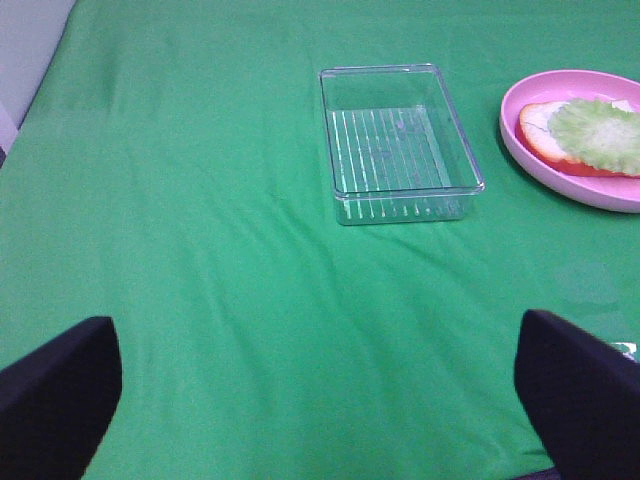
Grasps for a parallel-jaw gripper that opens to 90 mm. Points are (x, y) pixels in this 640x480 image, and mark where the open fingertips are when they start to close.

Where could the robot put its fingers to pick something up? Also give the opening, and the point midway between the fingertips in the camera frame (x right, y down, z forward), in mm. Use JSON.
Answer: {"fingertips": [[422, 141], [473, 135]], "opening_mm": 55, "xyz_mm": [136, -84, 518]}

